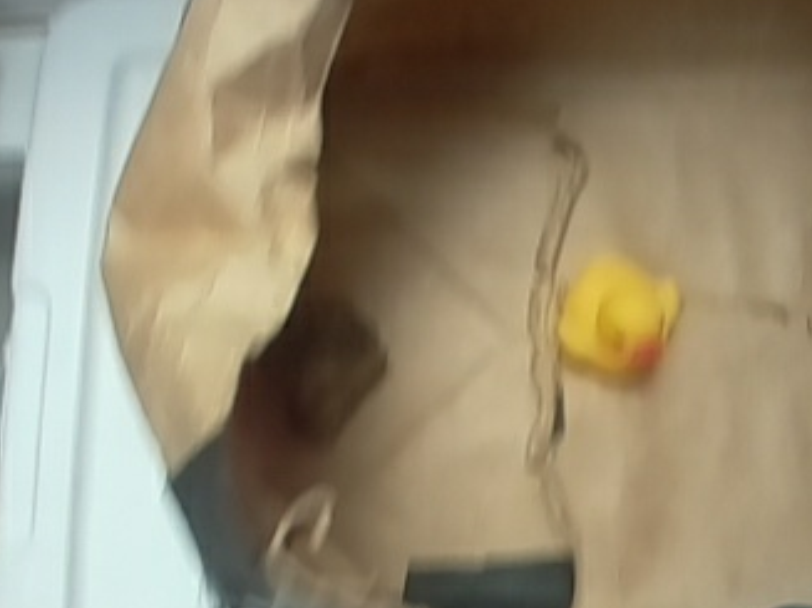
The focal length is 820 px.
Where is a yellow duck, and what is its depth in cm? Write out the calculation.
Location: (619, 311)
Edge pixels: (564, 297), (668, 337)
Size in the image = sqrt((668 - 564)^2 + (337 - 297)^2) = 111 px
True size: about 3.1 cm
Depth = focal length * true size / size in the image = 820 * 3.1 / 111 = 22.9 cm
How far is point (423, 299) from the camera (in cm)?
25.0
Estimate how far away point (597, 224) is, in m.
0.249
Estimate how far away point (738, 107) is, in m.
0.248
